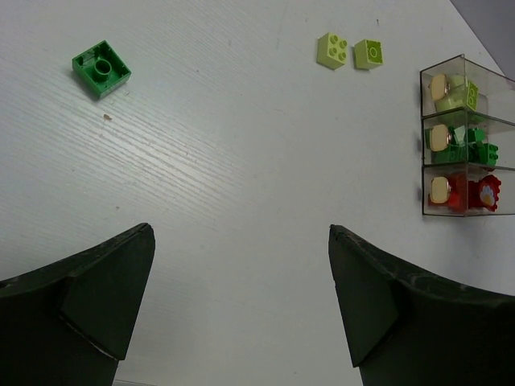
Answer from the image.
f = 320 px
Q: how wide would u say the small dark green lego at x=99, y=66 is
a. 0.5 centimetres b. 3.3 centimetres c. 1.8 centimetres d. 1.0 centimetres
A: b. 3.3 centimetres
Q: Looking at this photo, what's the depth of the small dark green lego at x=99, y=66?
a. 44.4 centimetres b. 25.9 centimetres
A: b. 25.9 centimetres
